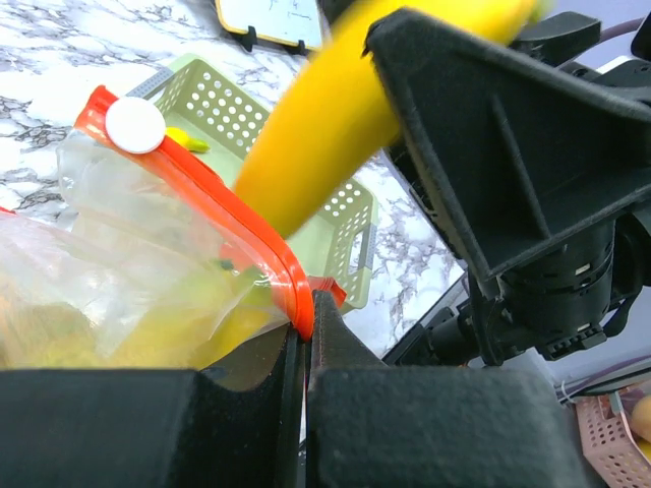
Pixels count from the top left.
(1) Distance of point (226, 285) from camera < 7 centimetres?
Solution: no
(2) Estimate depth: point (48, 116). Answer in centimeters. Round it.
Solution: 39 centimetres
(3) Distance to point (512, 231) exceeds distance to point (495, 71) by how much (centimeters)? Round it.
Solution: 3 centimetres
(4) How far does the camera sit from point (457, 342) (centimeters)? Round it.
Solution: 53 centimetres
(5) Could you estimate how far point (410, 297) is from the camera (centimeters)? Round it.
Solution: 62 centimetres
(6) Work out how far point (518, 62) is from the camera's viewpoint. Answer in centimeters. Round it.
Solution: 10 centimetres
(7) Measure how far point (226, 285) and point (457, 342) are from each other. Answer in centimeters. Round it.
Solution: 46 centimetres
